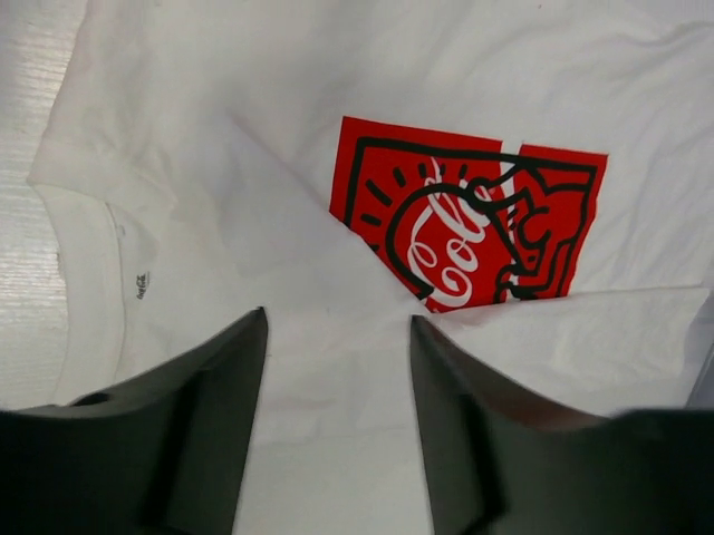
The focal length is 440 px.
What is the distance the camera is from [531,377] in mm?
443

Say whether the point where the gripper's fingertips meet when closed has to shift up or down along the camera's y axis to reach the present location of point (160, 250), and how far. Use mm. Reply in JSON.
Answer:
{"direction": "up", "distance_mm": 30}

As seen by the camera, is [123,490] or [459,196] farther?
[459,196]

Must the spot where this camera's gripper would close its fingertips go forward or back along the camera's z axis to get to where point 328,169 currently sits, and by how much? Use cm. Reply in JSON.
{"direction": "forward", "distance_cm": 13.4}

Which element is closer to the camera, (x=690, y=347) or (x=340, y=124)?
(x=340, y=124)

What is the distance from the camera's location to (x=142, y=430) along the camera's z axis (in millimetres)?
65

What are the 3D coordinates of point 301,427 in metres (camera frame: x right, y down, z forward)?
(-0.042, 0.125, 0.346)

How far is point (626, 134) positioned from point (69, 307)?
0.444 m

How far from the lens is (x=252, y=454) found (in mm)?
339

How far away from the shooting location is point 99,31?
212 millimetres

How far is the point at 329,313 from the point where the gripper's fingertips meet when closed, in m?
0.172

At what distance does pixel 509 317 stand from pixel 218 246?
0.265 m

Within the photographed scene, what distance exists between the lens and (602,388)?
506 mm

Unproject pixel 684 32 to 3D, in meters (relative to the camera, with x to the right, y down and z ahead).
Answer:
(0.275, -0.199, 0.362)

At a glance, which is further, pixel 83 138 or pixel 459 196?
pixel 459 196

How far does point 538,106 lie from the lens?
0.330m

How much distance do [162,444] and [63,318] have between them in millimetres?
227

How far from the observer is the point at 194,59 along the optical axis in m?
0.232

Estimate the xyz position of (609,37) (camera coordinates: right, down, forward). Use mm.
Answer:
(196, -180, 333)

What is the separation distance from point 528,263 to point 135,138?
316mm

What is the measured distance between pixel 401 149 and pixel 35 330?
250 mm

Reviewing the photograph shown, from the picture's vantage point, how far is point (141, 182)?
243 mm

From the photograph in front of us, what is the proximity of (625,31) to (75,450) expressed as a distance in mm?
431

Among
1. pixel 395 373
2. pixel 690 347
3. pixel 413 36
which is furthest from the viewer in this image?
pixel 690 347

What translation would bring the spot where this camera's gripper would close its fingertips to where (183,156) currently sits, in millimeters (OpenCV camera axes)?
(-92, -82, 97)

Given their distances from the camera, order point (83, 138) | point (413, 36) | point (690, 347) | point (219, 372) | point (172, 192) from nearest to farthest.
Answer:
point (219, 372) < point (83, 138) < point (172, 192) < point (413, 36) < point (690, 347)

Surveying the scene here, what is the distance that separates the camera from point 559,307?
42.2cm
